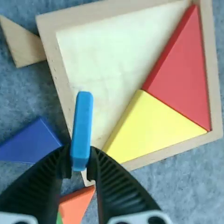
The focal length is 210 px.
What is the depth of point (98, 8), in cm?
13.5
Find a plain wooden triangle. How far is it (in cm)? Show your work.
Position in the image: (21, 44)
Endpoints: (6, 42), (32, 32)
Size in the image = √((32 - 6)² + (42 - 32)²) = 28 px
Actual size ≈ 1.7 cm
Distance from the camera = focal length · actual size / size in the image = 210 · 1.7 / 28 = 12.8 cm
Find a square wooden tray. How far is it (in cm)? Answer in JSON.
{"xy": [49, 60], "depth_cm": 13.4}
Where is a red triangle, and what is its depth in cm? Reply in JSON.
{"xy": [184, 77], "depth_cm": 15.8}
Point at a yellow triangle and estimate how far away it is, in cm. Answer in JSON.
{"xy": [153, 128], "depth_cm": 16.1}
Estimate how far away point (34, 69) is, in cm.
14.7
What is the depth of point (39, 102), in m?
0.151
